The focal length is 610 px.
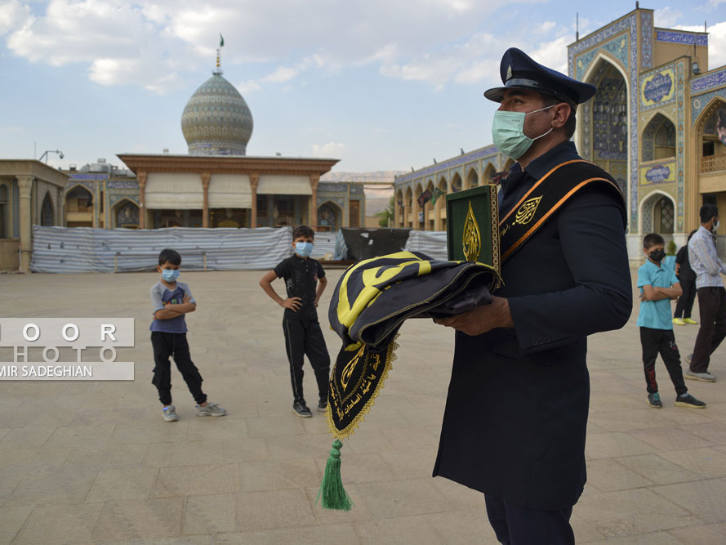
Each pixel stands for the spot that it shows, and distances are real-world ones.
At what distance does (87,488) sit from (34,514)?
0.31m

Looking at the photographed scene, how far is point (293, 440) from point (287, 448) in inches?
6.2

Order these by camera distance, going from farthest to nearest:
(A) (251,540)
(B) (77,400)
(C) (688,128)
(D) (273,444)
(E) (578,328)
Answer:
1. (C) (688,128)
2. (B) (77,400)
3. (D) (273,444)
4. (A) (251,540)
5. (E) (578,328)

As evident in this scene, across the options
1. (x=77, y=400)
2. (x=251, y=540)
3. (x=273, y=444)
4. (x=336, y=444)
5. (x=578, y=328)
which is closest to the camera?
(x=578, y=328)

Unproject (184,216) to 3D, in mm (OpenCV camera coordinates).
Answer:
(-10465, -3250, 36038)

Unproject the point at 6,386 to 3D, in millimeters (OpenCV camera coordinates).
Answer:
(-2996, 963, 5212)

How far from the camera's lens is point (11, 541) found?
2.57 m

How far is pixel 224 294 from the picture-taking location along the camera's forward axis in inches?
489

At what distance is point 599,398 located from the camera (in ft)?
15.4

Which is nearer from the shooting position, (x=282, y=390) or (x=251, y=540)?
(x=251, y=540)

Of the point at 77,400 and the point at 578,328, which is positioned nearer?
the point at 578,328

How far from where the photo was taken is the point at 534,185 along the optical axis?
1545 millimetres

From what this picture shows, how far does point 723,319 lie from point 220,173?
96.4 feet

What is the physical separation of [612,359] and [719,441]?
2.49m

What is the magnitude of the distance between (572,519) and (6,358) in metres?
5.81

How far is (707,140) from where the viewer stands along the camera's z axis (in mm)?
21454

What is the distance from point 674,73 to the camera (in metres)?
20.7

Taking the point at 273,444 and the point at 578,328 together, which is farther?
the point at 273,444

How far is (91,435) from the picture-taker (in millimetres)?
3963

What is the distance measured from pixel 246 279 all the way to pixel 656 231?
16020 millimetres

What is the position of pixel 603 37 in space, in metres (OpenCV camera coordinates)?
(9.39, -9.17, 23.65)

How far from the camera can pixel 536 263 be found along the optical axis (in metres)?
1.50

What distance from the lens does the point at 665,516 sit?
2.70 meters
